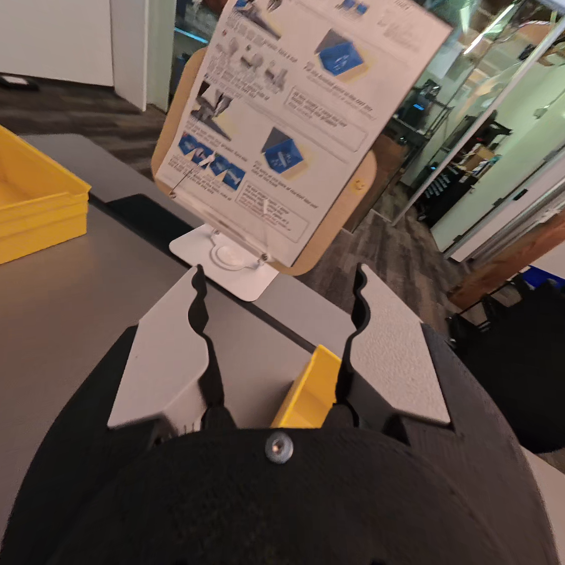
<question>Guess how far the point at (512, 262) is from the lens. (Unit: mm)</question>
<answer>That's 2240 millimetres.</answer>
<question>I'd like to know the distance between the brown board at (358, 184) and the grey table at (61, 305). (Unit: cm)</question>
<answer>47.7 centimetres</answer>
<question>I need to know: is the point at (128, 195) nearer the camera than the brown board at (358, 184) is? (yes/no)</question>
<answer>no</answer>
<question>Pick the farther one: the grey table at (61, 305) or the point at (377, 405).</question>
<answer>The grey table at (61, 305) is the more distant one.</answer>
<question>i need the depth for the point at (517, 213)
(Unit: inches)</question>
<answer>It's about 120.7 inches away.</answer>
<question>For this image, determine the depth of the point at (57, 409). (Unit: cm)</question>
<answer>The depth is 27.6 centimetres.</answer>
